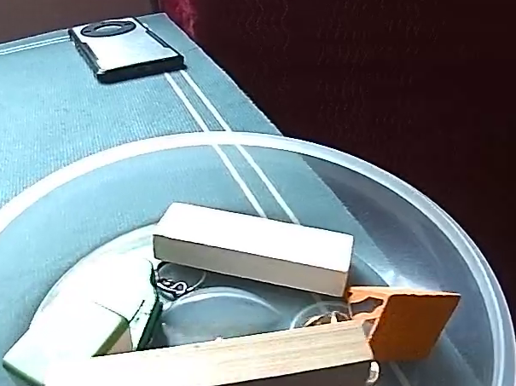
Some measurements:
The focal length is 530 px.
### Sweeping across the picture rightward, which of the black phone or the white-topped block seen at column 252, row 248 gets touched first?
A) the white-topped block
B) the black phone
B

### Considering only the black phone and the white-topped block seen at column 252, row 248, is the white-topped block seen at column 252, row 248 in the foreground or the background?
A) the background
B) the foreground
B

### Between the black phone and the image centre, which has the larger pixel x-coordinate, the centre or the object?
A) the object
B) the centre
B

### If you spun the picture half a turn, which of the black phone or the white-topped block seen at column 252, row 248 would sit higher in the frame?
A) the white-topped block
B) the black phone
A

